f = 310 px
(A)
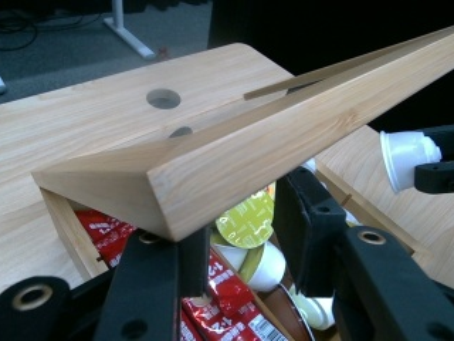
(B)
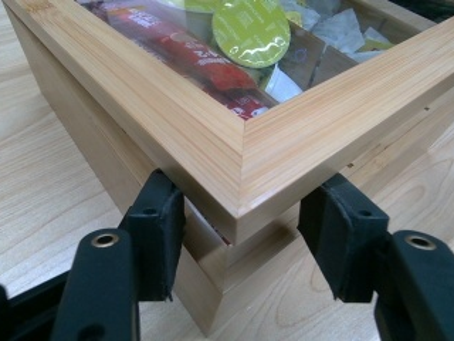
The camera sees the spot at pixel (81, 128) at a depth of 17.2 cm.
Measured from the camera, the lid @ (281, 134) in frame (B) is 7.8 cm away.
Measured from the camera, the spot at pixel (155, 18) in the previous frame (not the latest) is 211.2 cm away.
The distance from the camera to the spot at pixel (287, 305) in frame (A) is 23.8 cm.
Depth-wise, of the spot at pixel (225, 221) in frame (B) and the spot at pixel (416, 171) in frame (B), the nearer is the spot at pixel (225, 221) in frame (B).
